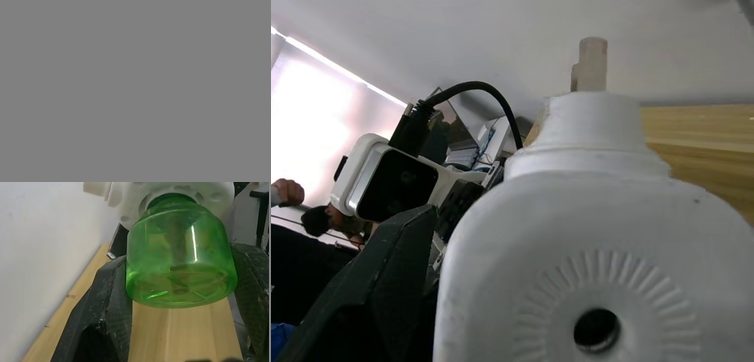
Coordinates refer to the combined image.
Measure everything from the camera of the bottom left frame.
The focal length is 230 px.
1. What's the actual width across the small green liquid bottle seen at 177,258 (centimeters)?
approximately 4.0 cm
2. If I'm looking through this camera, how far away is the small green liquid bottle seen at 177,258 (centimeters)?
approximately 7.9 cm
